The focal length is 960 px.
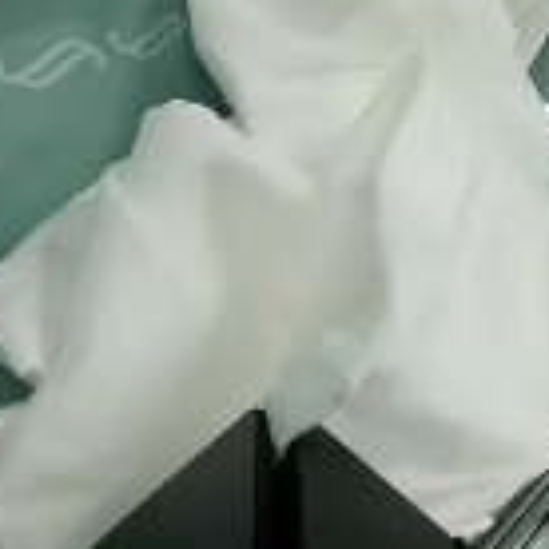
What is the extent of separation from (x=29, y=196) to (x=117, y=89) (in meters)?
0.04

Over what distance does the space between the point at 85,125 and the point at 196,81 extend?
41mm

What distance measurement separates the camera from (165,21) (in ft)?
0.85

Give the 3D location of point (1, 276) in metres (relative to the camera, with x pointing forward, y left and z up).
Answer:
(0.225, 0.064, 0.000)

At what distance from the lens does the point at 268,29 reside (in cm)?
26.7

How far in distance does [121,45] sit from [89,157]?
0.098 ft

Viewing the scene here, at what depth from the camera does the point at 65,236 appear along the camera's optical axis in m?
0.24

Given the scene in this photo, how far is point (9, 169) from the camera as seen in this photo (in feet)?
0.76

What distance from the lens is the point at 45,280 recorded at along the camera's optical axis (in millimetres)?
230

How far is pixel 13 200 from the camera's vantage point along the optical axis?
0.765 feet

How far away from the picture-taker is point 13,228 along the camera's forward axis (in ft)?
0.77

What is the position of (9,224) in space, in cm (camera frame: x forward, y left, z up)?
(23.4, 6.4, 1.2)

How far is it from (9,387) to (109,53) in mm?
89

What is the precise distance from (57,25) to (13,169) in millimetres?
36

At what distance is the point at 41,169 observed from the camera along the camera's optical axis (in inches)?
9.35

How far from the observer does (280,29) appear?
26.9 centimetres

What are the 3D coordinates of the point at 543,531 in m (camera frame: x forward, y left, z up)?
(0.560, -0.159, -0.152)
